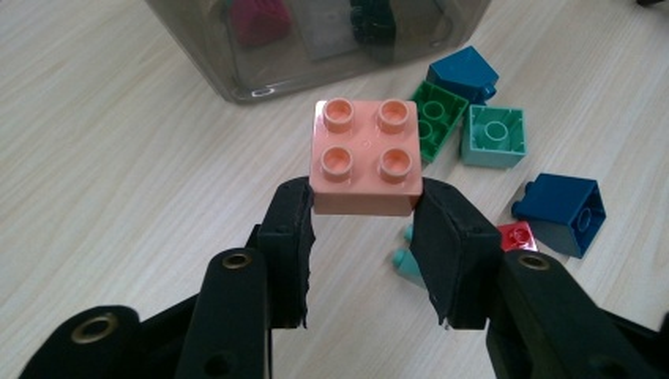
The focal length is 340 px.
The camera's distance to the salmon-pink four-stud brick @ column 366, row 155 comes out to 10.1 cm.
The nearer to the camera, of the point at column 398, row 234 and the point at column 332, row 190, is the point at column 332, row 190.
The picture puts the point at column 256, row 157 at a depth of 23.2 cm.
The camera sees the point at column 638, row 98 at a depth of 22.9 cm.
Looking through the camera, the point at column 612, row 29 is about 25.2 cm away.
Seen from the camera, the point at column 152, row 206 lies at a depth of 22.4 cm.
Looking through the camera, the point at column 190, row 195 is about 22.5 cm away.
